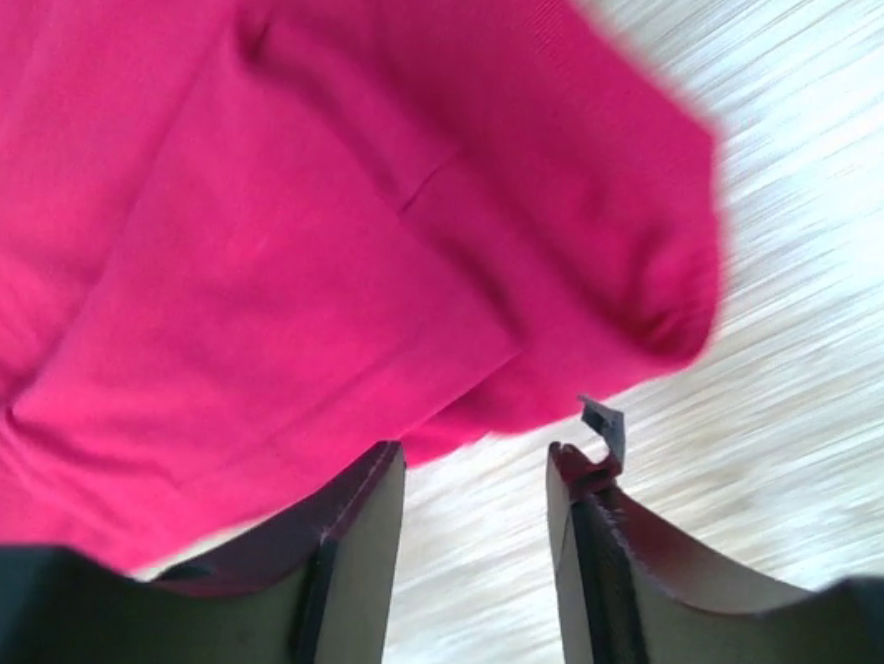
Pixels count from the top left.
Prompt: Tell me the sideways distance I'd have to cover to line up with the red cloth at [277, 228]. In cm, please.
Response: 5.6 centimeters to the left.

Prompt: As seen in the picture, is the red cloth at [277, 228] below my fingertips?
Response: No.

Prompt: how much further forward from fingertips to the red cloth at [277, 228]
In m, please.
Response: 0.069 meters.

